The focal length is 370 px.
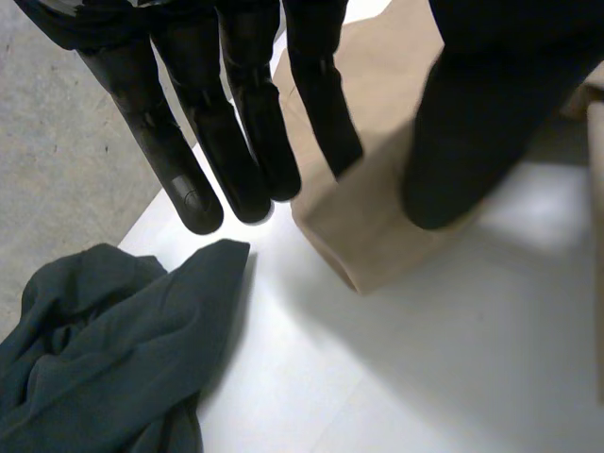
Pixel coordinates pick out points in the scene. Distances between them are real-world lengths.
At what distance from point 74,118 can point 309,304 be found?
0.516m

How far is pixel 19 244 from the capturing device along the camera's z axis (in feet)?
1.783

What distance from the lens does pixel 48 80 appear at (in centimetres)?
50.8

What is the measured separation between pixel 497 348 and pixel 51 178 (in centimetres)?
61.3

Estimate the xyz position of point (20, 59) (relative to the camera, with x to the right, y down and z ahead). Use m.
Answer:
(-0.375, -0.226, 0.488)

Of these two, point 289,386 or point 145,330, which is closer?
point 289,386

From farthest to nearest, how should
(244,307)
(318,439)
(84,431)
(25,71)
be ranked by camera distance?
(25,71) → (244,307) → (84,431) → (318,439)

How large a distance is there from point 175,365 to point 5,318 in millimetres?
539

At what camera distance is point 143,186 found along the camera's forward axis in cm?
60.2

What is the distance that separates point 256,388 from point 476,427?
10.7 centimetres

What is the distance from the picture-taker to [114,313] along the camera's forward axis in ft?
0.818

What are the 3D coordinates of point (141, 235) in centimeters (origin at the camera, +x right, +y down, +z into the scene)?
(-23.5, 0.8, 53.5)

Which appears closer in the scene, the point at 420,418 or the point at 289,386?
the point at 420,418

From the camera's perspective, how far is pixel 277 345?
0.194 meters

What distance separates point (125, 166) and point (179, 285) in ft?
1.411

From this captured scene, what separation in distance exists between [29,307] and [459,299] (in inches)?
12.65

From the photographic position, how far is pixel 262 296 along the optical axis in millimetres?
226

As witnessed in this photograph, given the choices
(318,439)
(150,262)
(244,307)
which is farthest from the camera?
(150,262)

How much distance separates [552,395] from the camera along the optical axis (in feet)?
0.356

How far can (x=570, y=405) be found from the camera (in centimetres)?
10.5

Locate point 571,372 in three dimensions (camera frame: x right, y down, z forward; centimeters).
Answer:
(8.0, 4.3, 10.9)

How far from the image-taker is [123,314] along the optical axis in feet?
0.795

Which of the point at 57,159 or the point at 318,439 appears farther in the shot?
the point at 57,159
